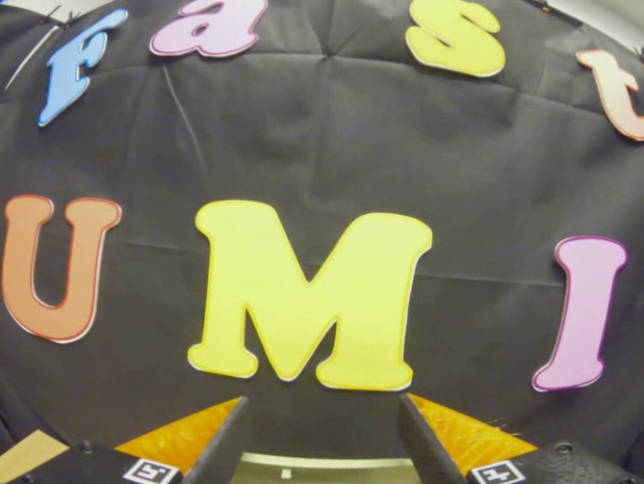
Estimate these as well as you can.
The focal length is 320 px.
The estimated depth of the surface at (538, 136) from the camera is 40.1 cm.
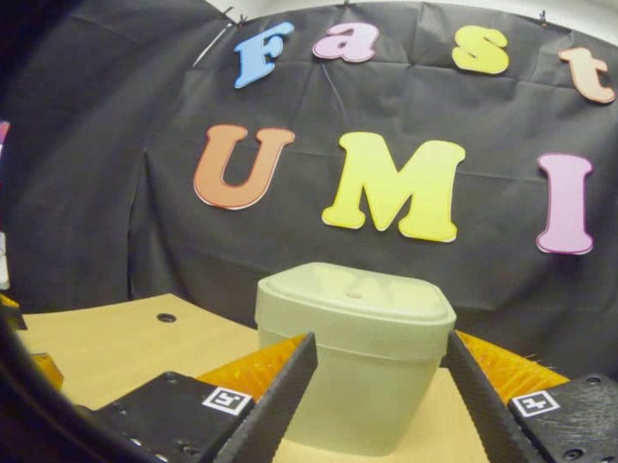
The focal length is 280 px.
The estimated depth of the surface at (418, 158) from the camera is 64.7 cm.
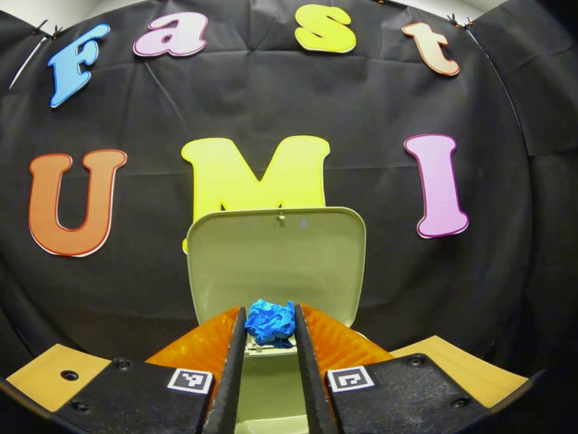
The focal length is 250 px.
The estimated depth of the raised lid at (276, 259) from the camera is 24.5 cm.
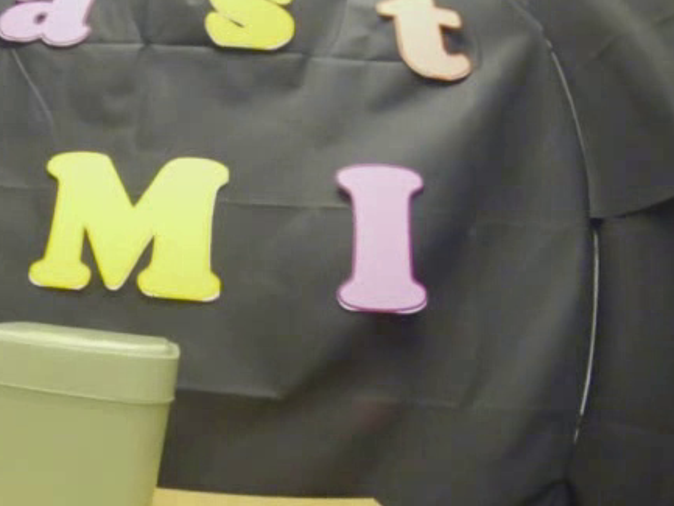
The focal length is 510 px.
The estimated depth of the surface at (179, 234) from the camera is 87.2 cm.
